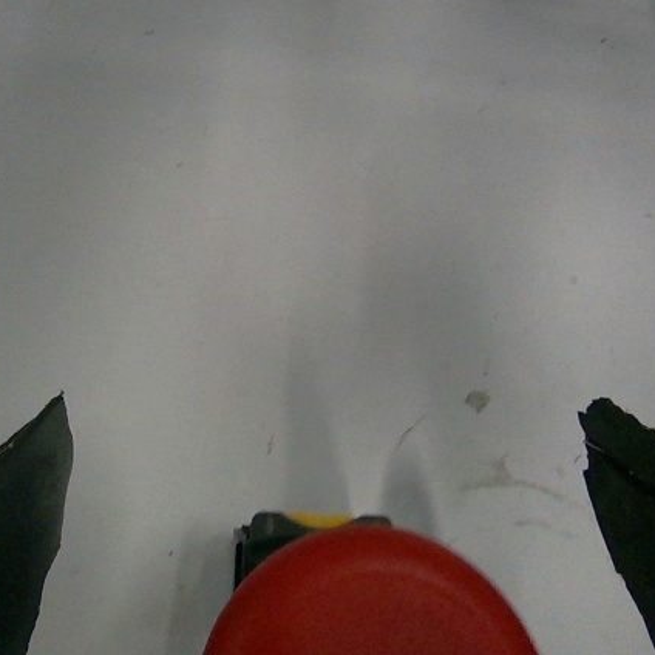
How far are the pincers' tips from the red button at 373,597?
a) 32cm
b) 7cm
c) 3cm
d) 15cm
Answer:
c
